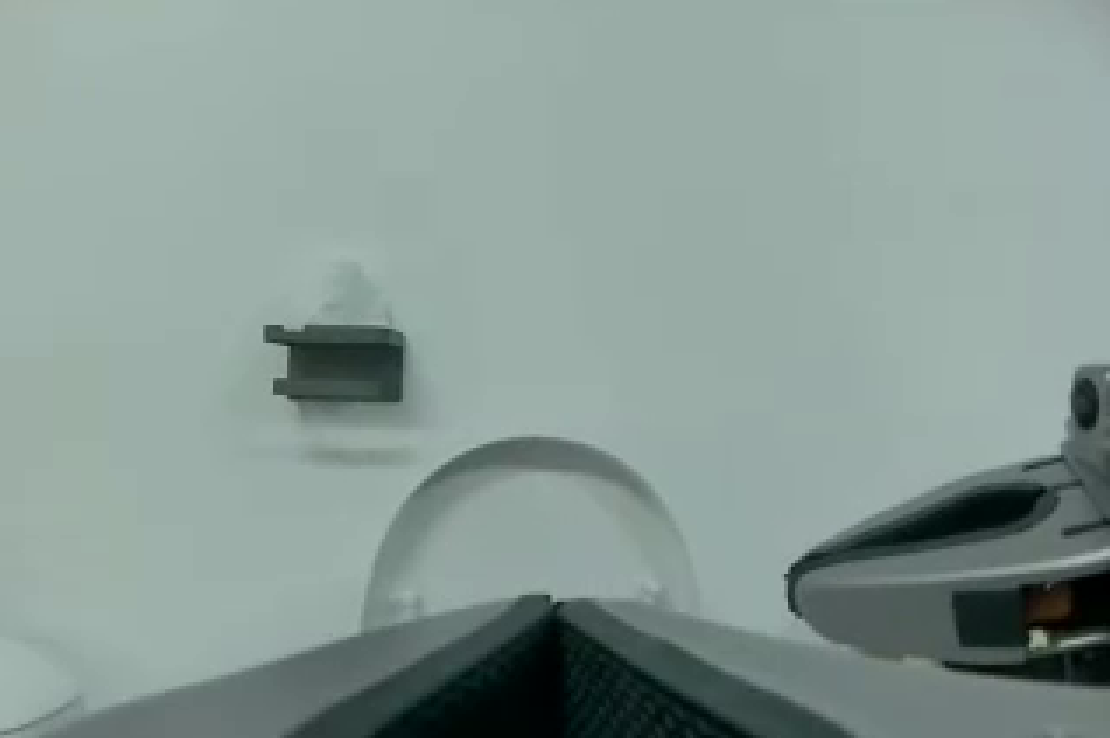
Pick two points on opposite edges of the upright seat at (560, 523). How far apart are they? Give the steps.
Physical span ~ 31.5 cm
Edges: (384, 535), (674, 516)
Span in pixels = sqrt((674 - 384)**2 + (535 - 516)**2) = 291 px
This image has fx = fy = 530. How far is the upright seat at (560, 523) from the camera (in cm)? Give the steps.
Depth = focal length * physical span / span in pixels = 530 * 31.5 / 291 = 57.4 cm
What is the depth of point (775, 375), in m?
0.796
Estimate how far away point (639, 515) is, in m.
0.579
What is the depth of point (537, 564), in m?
0.552
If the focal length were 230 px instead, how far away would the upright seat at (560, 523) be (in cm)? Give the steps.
Depth = focal length * physical span / span in pixels = 230 * 31.5 / 291 = 24.9 cm
